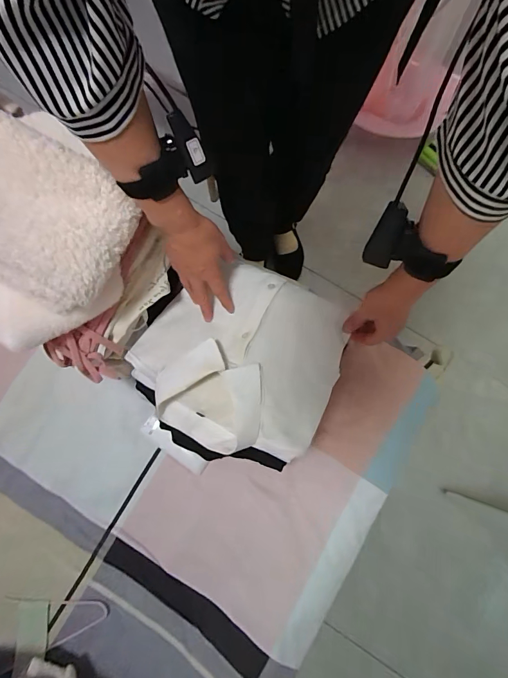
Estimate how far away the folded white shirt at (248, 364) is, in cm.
53.1
